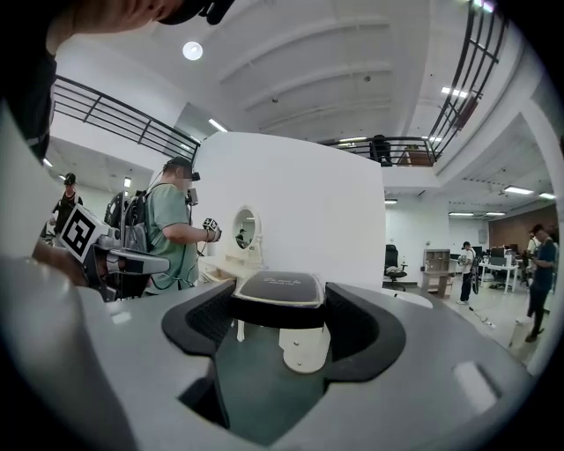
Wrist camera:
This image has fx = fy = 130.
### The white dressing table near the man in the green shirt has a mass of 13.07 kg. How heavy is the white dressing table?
The white dressing table has a mass of 13.07 kg.

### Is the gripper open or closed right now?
Open

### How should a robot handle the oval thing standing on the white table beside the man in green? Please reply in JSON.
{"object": "oval mirror", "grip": "hold gently by the frame", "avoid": "pressing on or knocking the glass", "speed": "slow"}

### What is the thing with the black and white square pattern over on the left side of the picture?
A printed square marker

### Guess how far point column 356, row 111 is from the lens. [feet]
About 11ft from the camera.

